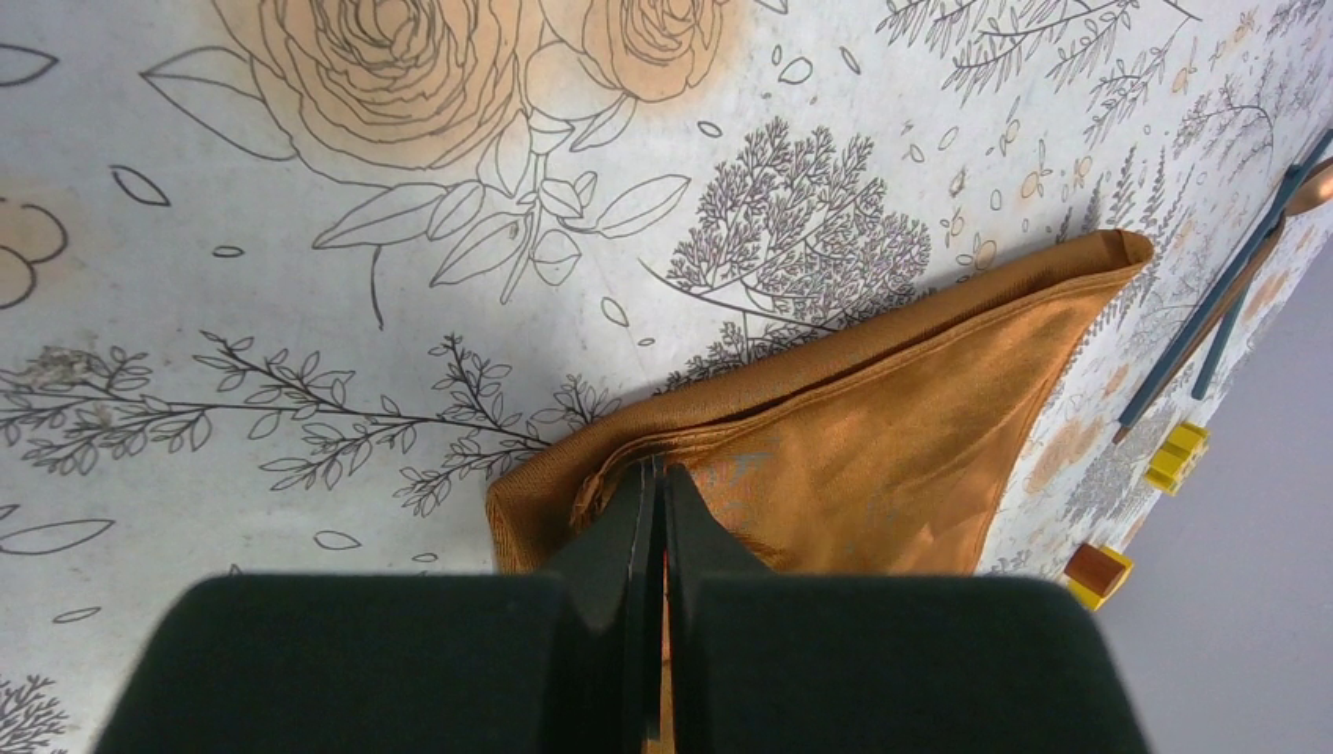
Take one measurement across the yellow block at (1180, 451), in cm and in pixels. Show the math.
Real span ≈ 5.5 cm
Edge pixels: (1156, 487), (1197, 426)
Span in pixels = √((1197 − 1156)² + (487 − 426)²) = 73 px
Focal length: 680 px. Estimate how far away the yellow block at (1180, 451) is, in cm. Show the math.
Depth = focal length × real span ÷ span in pixels = 680 × 5.5 ÷ 73 = 51.2 cm
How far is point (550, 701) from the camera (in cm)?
3.7
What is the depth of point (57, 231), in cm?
7.4
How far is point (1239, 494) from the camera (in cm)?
62.9
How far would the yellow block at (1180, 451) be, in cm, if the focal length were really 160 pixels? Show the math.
Depth = focal length × real span ÷ span in pixels = 160 × 5.5 ÷ 73 = 12.1 cm
